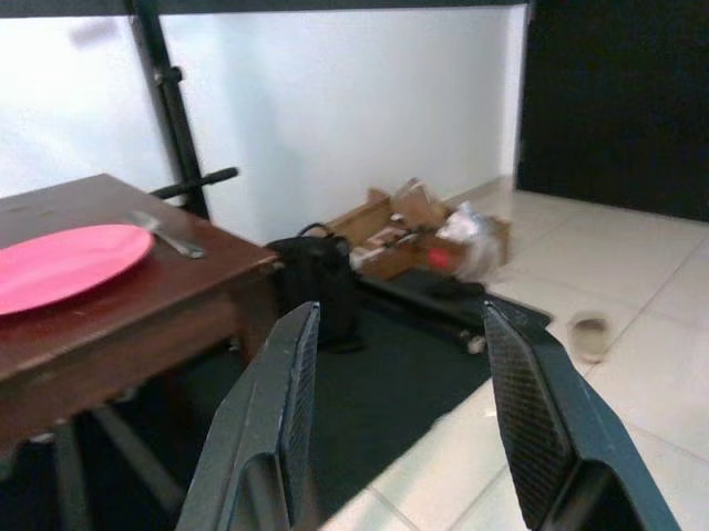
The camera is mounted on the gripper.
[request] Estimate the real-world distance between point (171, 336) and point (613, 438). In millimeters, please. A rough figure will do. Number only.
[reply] 419
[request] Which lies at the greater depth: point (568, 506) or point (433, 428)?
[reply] point (433, 428)
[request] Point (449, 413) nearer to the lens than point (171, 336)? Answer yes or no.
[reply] No
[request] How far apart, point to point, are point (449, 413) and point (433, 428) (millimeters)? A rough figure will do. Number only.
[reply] 61
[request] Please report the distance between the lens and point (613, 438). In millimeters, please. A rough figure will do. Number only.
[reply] 68
